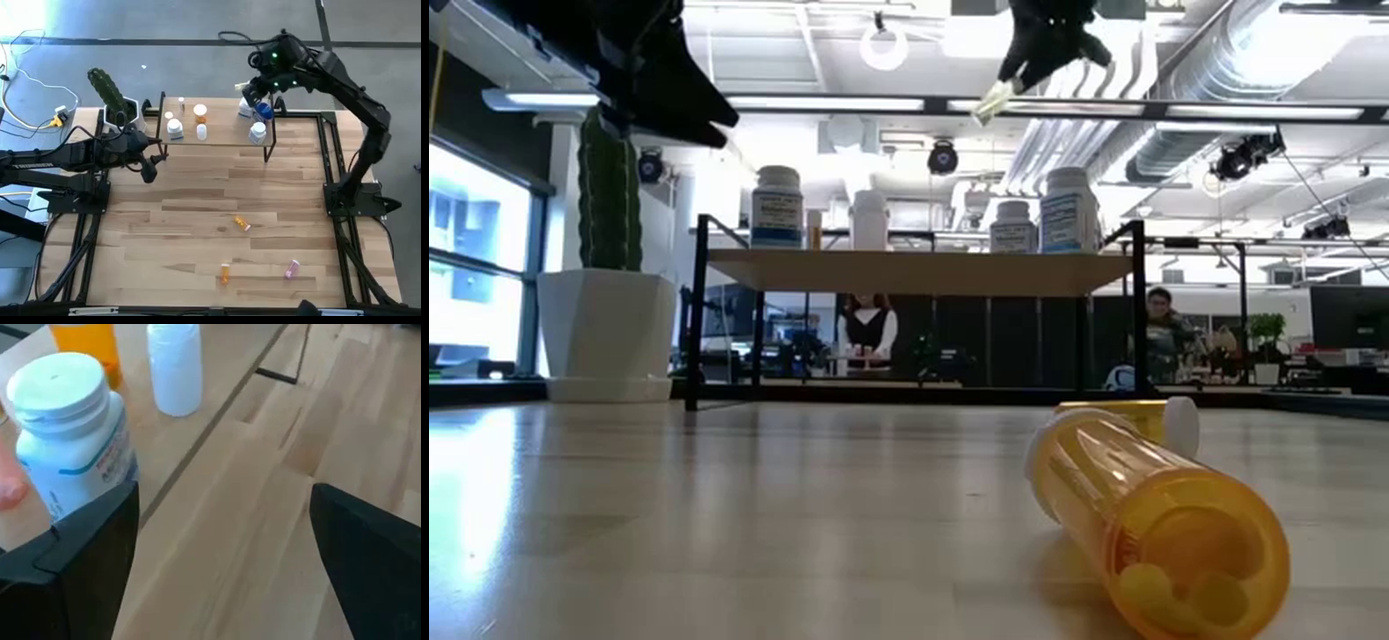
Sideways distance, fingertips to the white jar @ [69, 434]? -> For the white jar @ [69, 434]: 6.2 cm to the left.
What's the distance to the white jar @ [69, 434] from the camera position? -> 15.0 cm from the camera.
